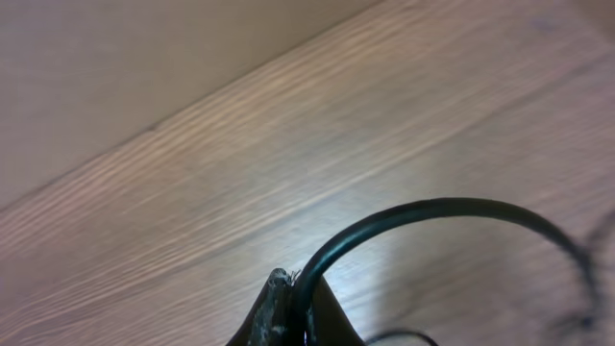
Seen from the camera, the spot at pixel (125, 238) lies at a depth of 33.6 cm.
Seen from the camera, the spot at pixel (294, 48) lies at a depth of 34.8 cm.
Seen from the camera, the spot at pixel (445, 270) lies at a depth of 25.3 cm.
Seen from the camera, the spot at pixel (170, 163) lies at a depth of 34.7 cm.
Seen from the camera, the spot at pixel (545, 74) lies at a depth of 27.4 cm.
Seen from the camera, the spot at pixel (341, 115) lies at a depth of 31.2 cm.
